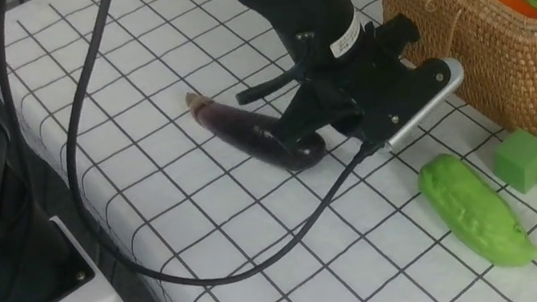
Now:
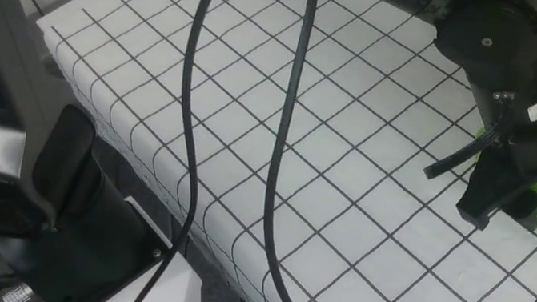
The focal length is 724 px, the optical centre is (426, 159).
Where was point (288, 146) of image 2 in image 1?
[225, 172]
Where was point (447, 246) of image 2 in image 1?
[383, 278]
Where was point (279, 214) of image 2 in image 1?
[212, 240]
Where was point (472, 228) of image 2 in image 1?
[409, 261]
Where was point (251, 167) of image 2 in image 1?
[185, 191]
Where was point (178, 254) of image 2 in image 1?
[103, 277]
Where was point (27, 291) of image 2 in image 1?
out of view
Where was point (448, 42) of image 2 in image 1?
moved
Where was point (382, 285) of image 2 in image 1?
out of view
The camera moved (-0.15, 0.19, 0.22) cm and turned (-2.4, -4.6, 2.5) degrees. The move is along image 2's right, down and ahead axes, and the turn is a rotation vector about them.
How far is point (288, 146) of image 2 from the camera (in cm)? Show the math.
Same point in image 1: (225, 172)
Lens distortion: small
Corrected for the turn = (225, 172) rotated by (2.4, 4.6, -2.5) degrees = (286, 149)
Shift in y = 149 - 146 = 3 px, too small to triangulate
Depth ≈ 68.6 cm
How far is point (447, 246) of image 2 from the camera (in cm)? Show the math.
Same point in image 1: (383, 278)
Lens distortion: small
Corrected for the turn = (383, 278) rotated by (2.4, 4.6, -2.5) degrees = (446, 247)
Shift in x = 446 - 447 = -1 px, too small to triangulate
Depth ≈ 58.2 cm
